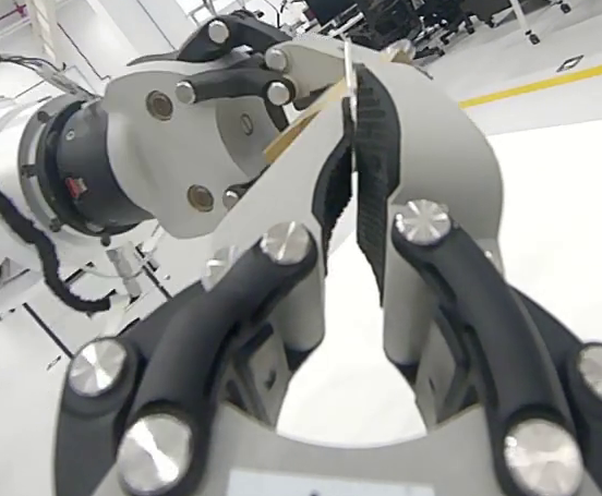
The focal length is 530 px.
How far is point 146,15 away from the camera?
4.594 m

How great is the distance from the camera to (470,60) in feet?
11.419

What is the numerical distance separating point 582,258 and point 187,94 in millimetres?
279

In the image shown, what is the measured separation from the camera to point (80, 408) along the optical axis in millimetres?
76

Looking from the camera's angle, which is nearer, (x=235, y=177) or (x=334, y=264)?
(x=235, y=177)

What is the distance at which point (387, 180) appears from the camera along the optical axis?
0.318 feet

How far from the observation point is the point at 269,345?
0.303 ft

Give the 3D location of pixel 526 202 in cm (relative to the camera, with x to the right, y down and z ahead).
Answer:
(18.2, -3.6, 42.0)

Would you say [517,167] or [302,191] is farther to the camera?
[517,167]

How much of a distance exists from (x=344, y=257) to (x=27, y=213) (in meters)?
0.384

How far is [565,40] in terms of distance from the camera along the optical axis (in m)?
2.556

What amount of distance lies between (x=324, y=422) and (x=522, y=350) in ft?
1.138

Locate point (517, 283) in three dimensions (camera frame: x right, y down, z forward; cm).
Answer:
(14.5, 2.3, 36.3)

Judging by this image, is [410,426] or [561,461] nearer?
[561,461]

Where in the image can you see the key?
(350,73)

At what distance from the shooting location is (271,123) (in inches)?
6.96

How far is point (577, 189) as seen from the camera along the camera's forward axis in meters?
0.388

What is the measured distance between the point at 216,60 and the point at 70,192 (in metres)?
0.095
